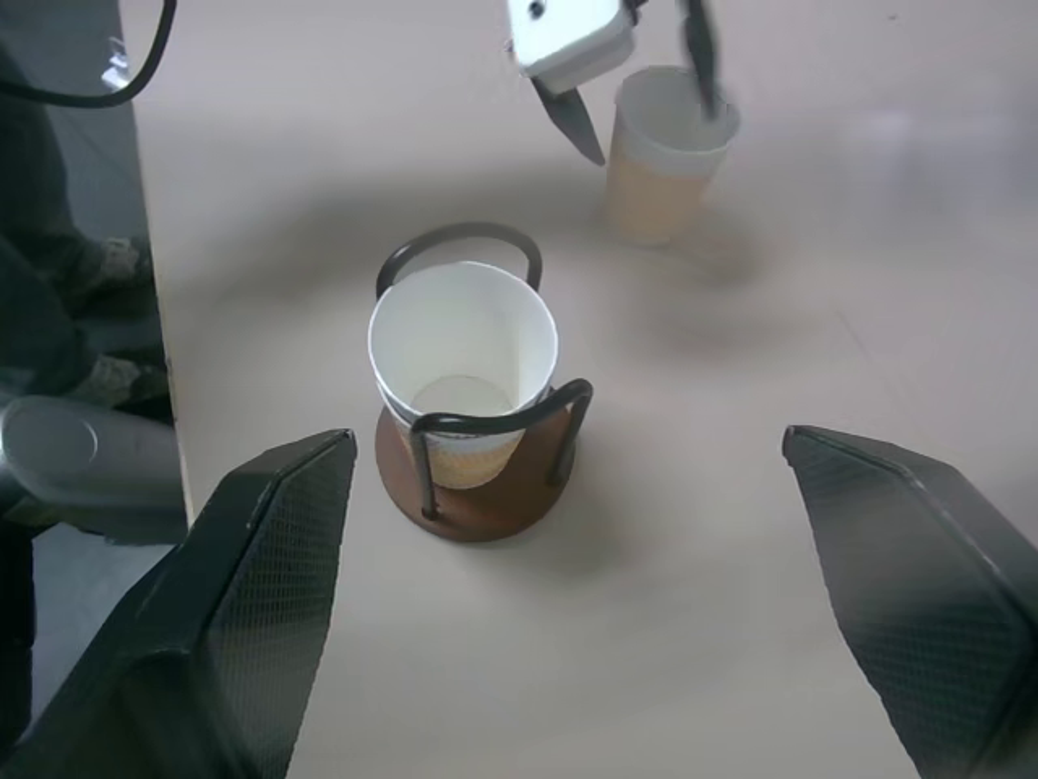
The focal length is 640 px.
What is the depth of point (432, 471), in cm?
28.6
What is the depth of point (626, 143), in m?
0.344
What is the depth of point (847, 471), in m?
0.085
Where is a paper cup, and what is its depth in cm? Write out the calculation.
Position in the image: (669, 153)
Endpoints: (613, 132), (708, 182)
Apparent size = √((708 − 613)² + (182 − 132)²) = 107 px
True size ≈ 6.0 cm
Distance = focal length × true size / apparent size = 640 × 6.0 / 107 = 35.9 cm
